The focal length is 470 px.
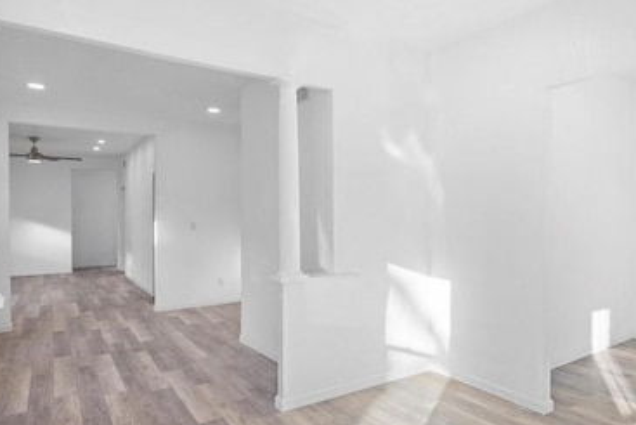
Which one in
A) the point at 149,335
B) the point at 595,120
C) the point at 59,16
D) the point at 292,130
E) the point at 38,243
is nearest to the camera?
the point at 59,16

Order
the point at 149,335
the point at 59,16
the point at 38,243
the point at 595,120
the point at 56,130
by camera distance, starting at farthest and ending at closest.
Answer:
the point at 38,243 > the point at 56,130 > the point at 149,335 > the point at 595,120 > the point at 59,16

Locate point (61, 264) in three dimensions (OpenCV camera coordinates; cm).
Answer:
(-543, 114, 1127)

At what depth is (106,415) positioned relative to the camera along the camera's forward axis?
3480 millimetres

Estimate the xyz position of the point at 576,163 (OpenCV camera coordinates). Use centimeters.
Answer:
(242, -45, 410)

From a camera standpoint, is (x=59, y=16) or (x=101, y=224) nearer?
(x=59, y=16)

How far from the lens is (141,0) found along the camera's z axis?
2998mm

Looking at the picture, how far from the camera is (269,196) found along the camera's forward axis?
4.64m

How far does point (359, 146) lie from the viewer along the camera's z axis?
3.77 m

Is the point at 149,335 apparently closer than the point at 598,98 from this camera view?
No

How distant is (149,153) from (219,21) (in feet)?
17.1

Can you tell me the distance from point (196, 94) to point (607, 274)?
4.79 m

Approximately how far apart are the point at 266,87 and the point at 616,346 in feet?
14.1

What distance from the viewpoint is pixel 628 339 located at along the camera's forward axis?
453 centimetres

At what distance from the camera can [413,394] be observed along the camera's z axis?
3.51 m

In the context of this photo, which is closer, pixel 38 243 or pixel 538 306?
pixel 538 306

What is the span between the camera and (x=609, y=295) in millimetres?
4344

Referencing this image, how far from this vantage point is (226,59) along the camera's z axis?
325 centimetres

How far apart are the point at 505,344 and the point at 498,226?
0.88 m

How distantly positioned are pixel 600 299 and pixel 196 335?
4315mm

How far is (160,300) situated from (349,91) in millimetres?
4559

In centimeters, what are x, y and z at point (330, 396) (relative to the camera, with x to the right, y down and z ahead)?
(11, 137, 354)

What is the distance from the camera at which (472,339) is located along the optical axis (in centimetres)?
361
